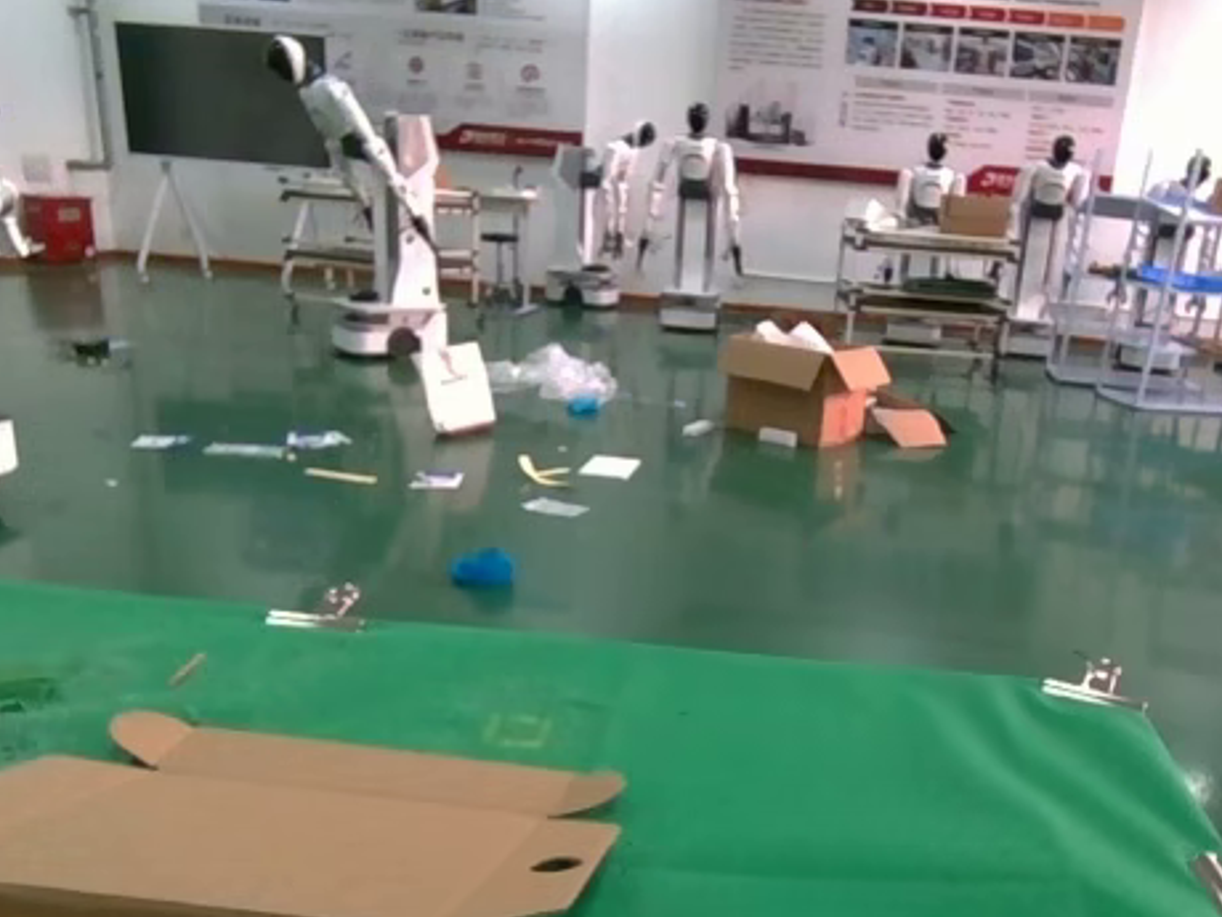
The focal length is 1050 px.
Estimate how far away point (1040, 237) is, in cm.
606.9
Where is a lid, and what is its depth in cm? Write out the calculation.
Location: (166, 745)
Edge pixels: (113, 736), (608, 800)
Size in pixels = √((608 − 113)² + (800 − 736)²) = 499 px
True size ≈ 29.6 cm
Depth = focal length × true size ÷ size in pixels = 1050 × 29.6 ÷ 499 = 62.3 cm
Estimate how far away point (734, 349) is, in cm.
444.6
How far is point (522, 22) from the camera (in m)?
6.13
